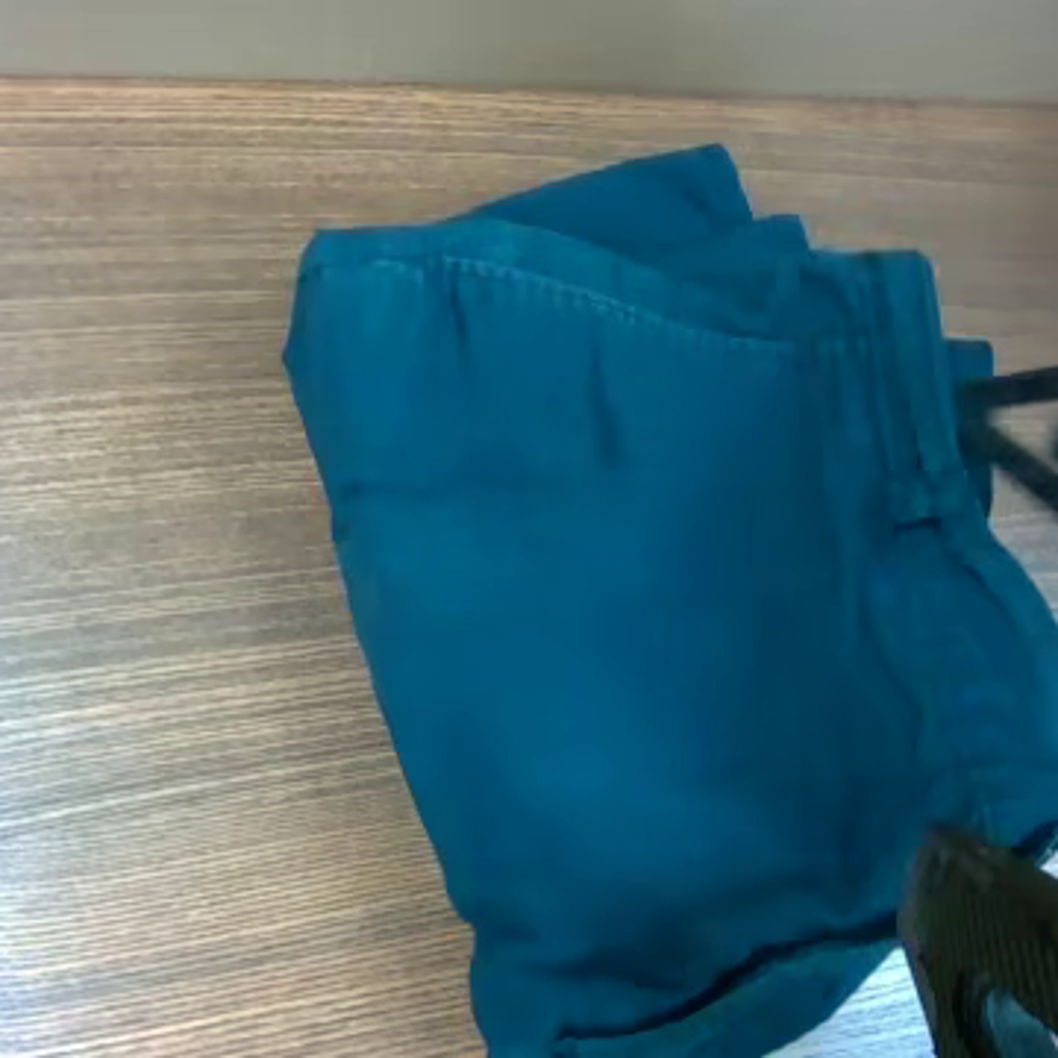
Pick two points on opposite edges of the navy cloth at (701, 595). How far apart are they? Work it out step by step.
Real span ~ 22.5 cm
Edge pixels: (377, 690), (987, 512)
Span in the image = sqrt((987 - 377)**2 + (690 - 512)**2) = 635 px
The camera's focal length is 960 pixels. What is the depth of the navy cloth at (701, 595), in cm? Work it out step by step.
Distance = focal length * real span / span in the image = 960 * 22.5 / 635 = 34.0 cm
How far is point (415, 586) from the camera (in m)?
0.307
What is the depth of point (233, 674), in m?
0.321
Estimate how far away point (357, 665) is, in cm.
33.1
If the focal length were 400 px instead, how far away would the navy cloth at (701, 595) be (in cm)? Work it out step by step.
Distance = focal length * real span / span in the image = 400 * 22.5 / 635 = 14.2 cm
